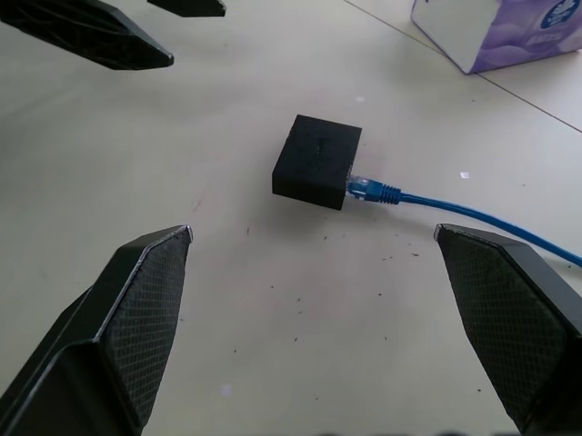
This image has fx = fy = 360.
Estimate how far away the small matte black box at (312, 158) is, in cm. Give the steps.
True size ~ 4.1 cm
Edge pixels: (282, 151), (350, 169)
Apparent size = sqrt((350 - 282)**2 + (169 - 151)**2) = 70 px
Distance from the camera = focal length * true size / apparent size = 360 * 4.1 / 70 = 21.1 cm
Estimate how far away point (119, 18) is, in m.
0.165
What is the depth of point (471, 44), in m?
0.274
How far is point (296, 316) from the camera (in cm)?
16.7
